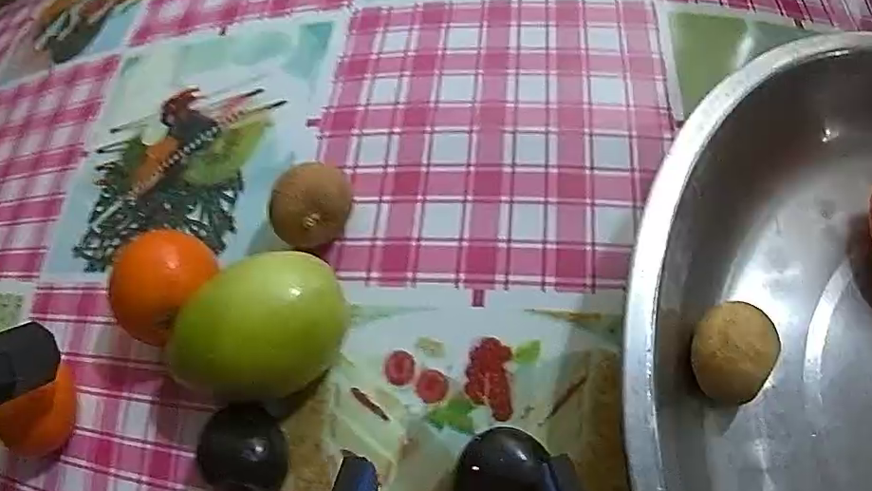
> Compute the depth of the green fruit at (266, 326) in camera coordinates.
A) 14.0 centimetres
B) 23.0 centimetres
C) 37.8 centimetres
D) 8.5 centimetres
A
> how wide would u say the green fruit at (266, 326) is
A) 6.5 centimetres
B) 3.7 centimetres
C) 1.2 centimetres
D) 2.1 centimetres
B
